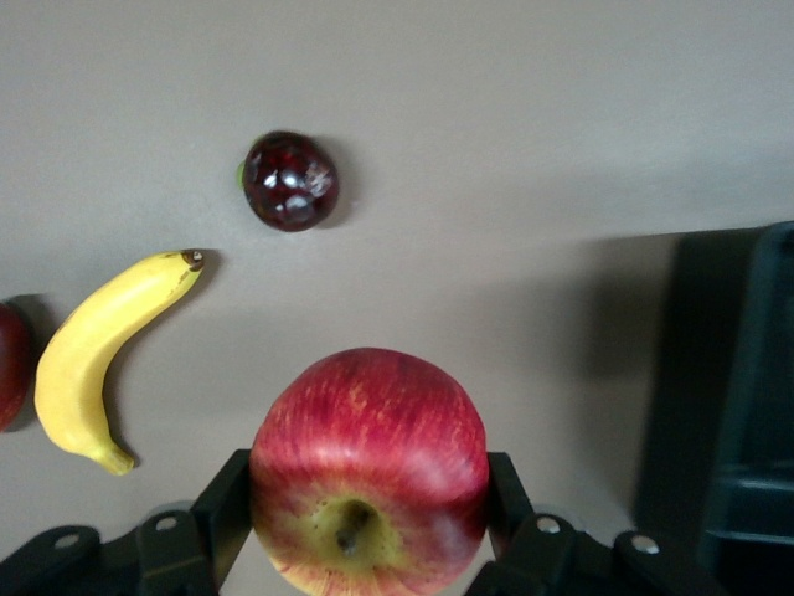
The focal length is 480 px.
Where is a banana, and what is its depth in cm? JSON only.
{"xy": [78, 354], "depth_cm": 33.0}
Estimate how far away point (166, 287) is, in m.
0.322
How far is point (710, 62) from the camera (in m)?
0.296
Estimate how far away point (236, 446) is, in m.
0.376
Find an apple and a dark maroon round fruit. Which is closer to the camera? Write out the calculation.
Apple: at (370, 456), depth ≈ 11.8 cm
Dark maroon round fruit: at (288, 176), depth ≈ 28.2 cm
Depths: 11.8 < 28.2
Closer: apple
